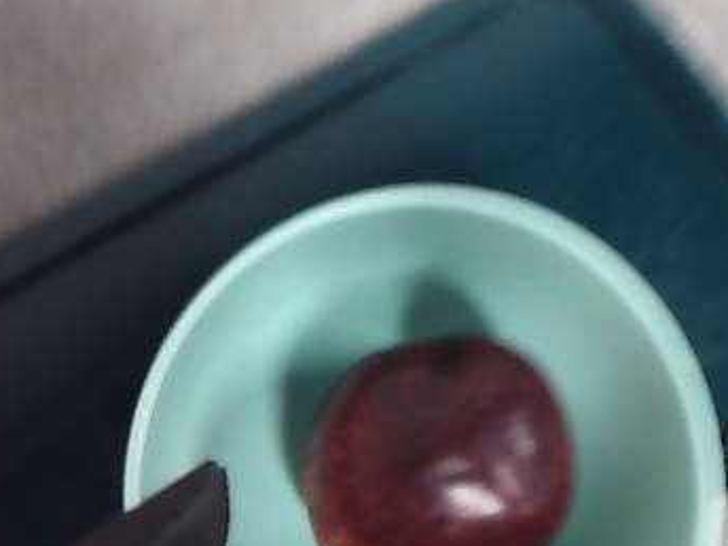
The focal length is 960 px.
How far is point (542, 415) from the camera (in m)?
0.22
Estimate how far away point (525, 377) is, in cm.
22.3
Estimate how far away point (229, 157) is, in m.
0.27
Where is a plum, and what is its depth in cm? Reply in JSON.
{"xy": [437, 470], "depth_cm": 20.7}
